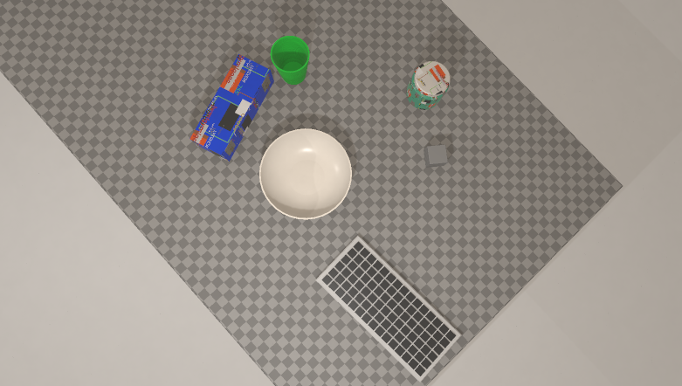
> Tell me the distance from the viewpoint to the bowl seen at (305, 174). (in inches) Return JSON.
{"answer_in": 38.1}
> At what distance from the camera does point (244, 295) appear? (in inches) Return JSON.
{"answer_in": 36.8}
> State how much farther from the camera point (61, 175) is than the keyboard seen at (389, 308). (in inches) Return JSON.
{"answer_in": 28.0}
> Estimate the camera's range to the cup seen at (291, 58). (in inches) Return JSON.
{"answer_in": 38.9}
